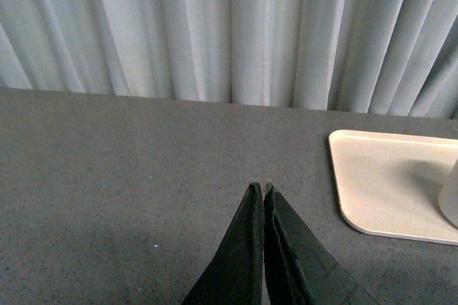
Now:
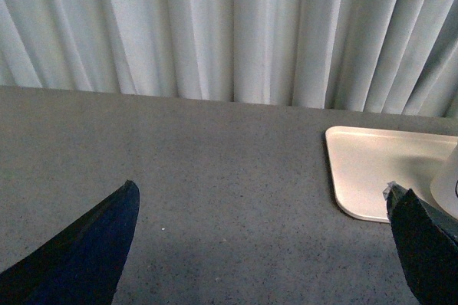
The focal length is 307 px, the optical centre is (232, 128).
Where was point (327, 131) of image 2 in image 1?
[330, 135]
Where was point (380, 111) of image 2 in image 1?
[385, 112]
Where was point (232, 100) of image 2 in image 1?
[230, 100]
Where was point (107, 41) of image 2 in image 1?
[99, 41]
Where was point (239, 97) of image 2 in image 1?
[238, 97]
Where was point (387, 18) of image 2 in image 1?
[394, 15]
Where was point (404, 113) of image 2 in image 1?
[411, 114]
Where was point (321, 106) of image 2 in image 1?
[324, 107]
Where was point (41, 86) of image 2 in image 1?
[31, 86]
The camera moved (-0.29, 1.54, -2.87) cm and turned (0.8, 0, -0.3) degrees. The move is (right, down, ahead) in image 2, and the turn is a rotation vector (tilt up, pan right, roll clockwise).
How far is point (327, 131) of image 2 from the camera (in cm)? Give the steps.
In image 1: (330, 135)
Lens distortion: small
Without the rotation = (330, 135) rotated by (-0.8, 0, 0.3) degrees = (330, 140)
Parallax in y = 140 - 131 = 9 px, too small to triangulate
Estimated depth ≈ 56.8 cm
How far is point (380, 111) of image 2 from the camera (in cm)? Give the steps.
In image 1: (385, 112)
Lens distortion: small
Without the rotation = (385, 112) rotated by (-0.8, 0, 0.3) degrees = (385, 117)
Parallax in y = 117 - 111 = 6 px, too small to triangulate
Estimated depth ≈ 65.7 cm
